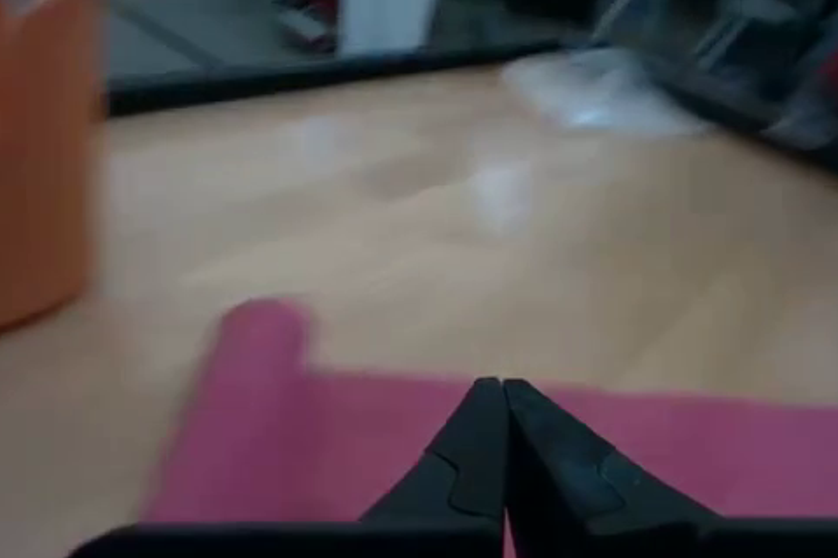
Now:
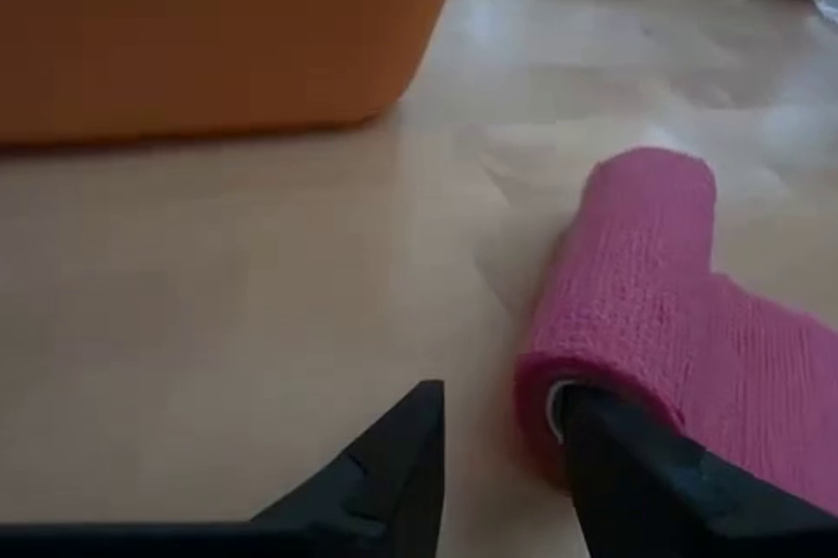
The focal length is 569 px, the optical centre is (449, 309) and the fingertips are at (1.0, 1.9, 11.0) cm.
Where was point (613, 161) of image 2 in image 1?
[232, 313]
